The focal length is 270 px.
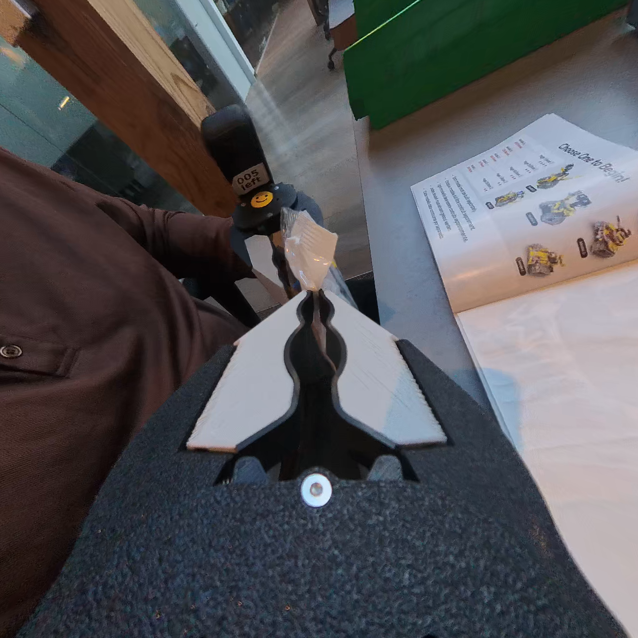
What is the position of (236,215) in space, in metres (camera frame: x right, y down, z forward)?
(-0.089, -0.111, 0.288)

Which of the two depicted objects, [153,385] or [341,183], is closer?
[153,385]

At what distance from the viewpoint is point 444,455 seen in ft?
0.204

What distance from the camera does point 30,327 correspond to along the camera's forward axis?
0.213 m

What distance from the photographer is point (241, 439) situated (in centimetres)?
6.4

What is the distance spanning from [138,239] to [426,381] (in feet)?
1.473

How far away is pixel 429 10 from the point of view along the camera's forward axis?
10.75 inches

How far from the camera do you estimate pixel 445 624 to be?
3.7cm

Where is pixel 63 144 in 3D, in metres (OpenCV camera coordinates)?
(-1.626, -1.113, 1.707)

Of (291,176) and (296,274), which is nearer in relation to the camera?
(296,274)

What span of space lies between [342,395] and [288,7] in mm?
7432

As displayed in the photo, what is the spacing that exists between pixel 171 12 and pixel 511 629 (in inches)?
195.16

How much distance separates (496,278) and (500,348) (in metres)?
0.048

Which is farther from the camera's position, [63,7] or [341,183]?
[341,183]

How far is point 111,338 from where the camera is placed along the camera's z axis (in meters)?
0.252

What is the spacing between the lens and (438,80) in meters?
0.329

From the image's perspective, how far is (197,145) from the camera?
670 millimetres

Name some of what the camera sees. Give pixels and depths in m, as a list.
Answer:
- bag [309, 248]: 0.142 m
- green box [449, 58]: 0.309 m
